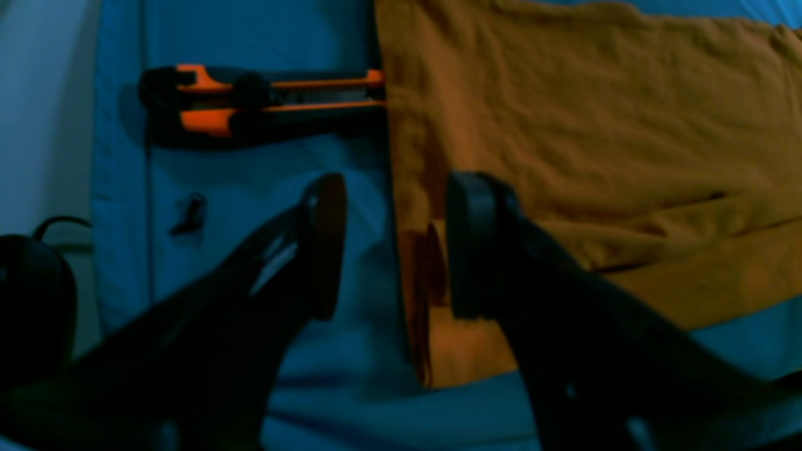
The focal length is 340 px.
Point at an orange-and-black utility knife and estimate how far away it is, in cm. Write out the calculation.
Pixel: (221, 102)
Edges: (140, 99), (384, 106)
Apparent size = sqrt((384 - 140)^2 + (106 - 99)^2) = 244 px
Physical size: about 13.5 cm
Depth = focal length * physical size / apparent size = 340 * 13.5 / 244 = 18.8 cm
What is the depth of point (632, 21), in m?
0.24
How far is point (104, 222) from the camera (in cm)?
17.3
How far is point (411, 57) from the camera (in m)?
0.21
